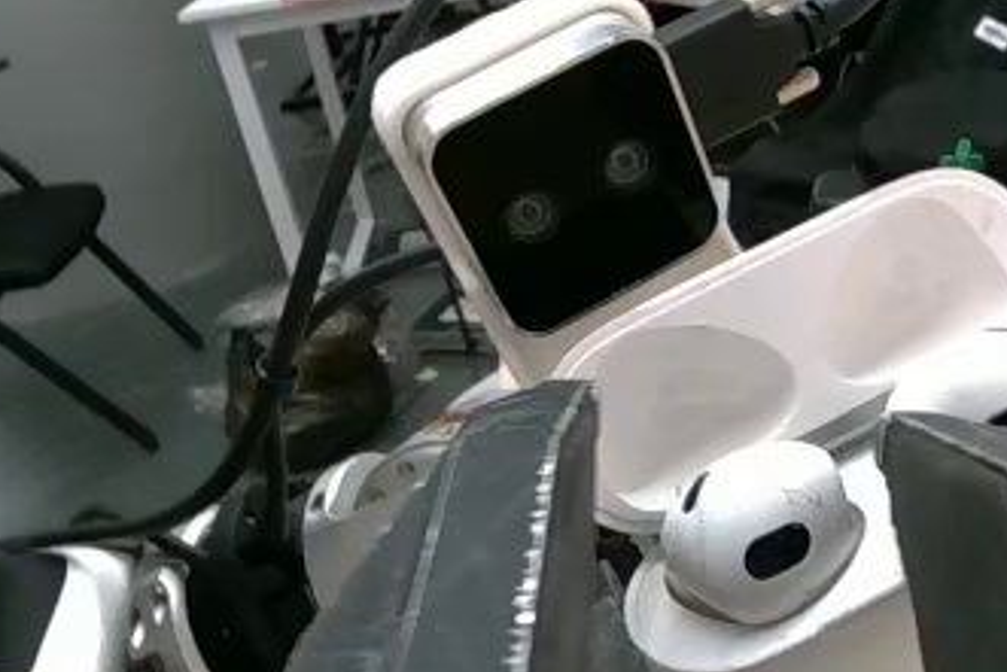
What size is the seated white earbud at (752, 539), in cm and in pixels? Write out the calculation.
Real size ≈ 2.2 cm
Endpoints: (666, 582), (846, 493)
Size in the image = √((846 − 666)² + (582 − 493)²) = 201 px
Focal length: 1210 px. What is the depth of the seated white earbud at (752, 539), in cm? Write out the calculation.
Distance = focal length × real size ÷ size in the image = 1210 × 2.2 ÷ 201 = 13.2 cm
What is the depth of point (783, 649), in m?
0.118
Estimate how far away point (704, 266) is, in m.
0.195
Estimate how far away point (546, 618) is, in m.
0.064
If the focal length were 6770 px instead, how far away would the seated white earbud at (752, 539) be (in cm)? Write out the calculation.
Distance = focal length × real size ÷ size in the image = 6770 × 2.2 ÷ 201 = 74.1 cm
